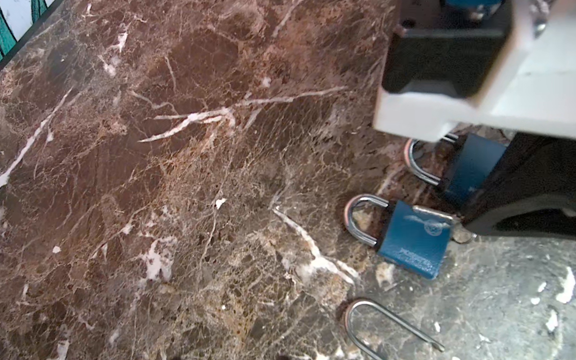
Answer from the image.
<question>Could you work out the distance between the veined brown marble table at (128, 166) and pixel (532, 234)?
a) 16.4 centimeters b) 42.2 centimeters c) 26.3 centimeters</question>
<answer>c</answer>
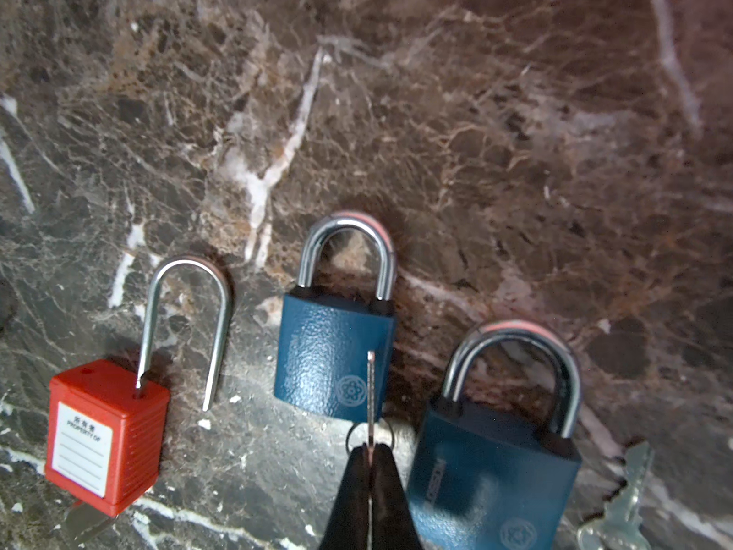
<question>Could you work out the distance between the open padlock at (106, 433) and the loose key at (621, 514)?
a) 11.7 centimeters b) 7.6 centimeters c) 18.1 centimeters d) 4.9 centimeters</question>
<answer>c</answer>
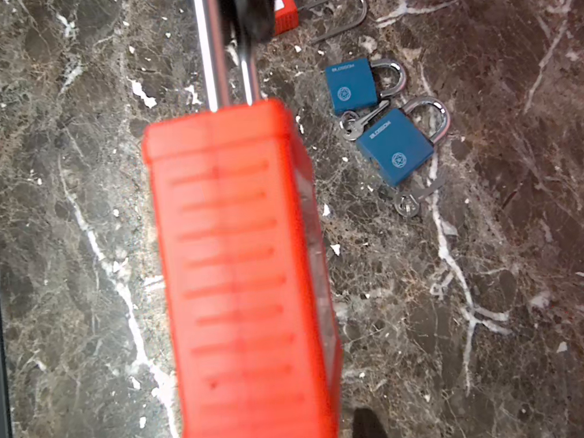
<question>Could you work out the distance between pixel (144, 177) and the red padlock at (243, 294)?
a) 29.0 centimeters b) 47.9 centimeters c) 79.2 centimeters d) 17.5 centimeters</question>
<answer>a</answer>
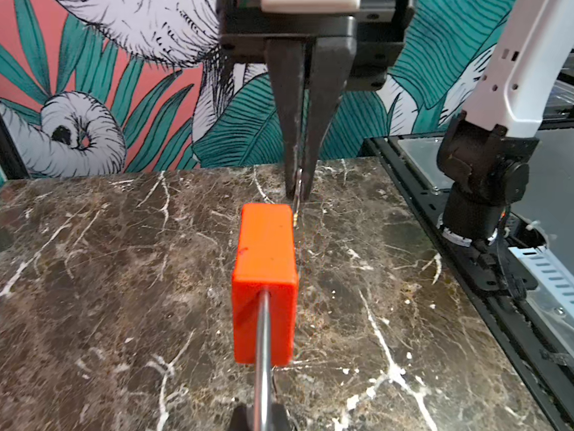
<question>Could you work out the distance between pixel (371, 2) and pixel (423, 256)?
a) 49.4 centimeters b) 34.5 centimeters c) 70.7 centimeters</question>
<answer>b</answer>
